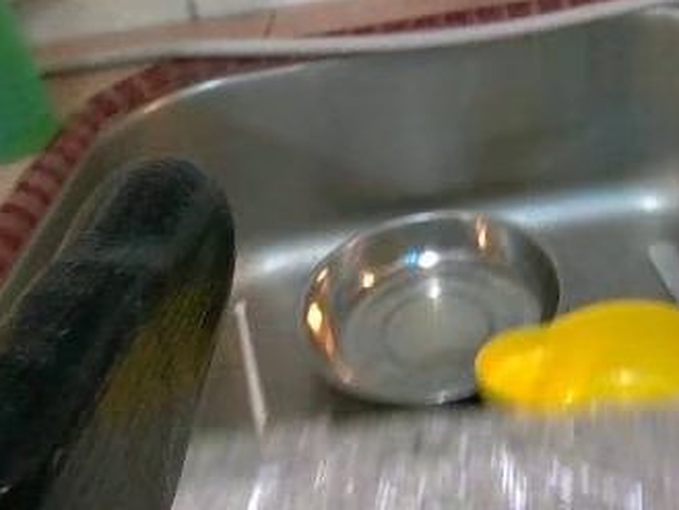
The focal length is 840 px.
the depth at point [366, 269]?
A) 306 mm
B) 958 mm
C) 542 mm
Answer: C
Estimate the distance from the camera to point [151, 195].
A) 62 mm
B) 203 mm
C) 92 mm
D) 136 mm
Answer: C
Of point [349, 67] and point [677, 422], which is a longer way from the camera?
A) point [677, 422]
B) point [349, 67]
Answer: B
Checking: how far is point [562, 447] from my camera right now?
A) 407 mm
B) 190 mm
C) 874 mm
D) 89 mm
Answer: B
Tell me the distance from the camera to point [440, 71].
A) 930 mm
B) 1744 mm
C) 496 mm
D) 3271 mm
Answer: C
What distance separates point [397, 120] from the camera?
A) 154 mm
B) 282 mm
C) 515 mm
Answer: C
Point [397, 120] and point [349, 67]: distance?
A) 28 mm
B) 46 mm
C) 17 mm
Answer: B
